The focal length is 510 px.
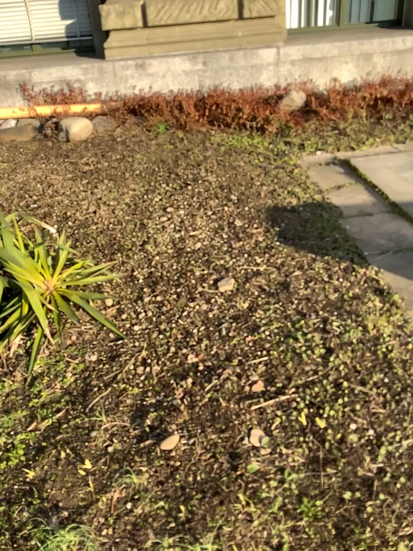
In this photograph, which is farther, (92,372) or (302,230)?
(302,230)

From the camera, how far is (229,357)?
195 cm

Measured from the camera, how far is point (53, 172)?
3.99 meters

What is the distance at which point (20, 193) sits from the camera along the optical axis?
3.61 metres

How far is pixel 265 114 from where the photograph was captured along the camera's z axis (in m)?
4.84

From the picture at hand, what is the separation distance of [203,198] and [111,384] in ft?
5.88

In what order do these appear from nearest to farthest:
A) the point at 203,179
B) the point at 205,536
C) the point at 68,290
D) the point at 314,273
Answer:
the point at 205,536
the point at 68,290
the point at 314,273
the point at 203,179

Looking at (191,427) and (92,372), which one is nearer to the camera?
(191,427)

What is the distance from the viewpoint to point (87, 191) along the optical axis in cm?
358

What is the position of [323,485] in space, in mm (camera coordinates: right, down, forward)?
(338, 606, 1468)

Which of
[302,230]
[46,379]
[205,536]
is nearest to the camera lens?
[205,536]

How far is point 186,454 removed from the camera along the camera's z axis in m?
1.57

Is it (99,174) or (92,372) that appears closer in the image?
(92,372)

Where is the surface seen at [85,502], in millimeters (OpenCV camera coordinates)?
(-352, 659, 1472)

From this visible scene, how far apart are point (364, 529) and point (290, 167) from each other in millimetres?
2987

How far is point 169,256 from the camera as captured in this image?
2700 mm

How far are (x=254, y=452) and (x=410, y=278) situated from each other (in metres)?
1.30

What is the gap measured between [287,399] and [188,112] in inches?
151

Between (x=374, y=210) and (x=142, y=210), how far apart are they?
56.8 inches

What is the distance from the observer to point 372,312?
2.20 meters

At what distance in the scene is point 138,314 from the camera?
7.34 feet

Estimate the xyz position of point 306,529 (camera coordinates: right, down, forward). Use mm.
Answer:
(269, 680, 1363)

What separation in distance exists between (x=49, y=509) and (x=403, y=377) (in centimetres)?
126
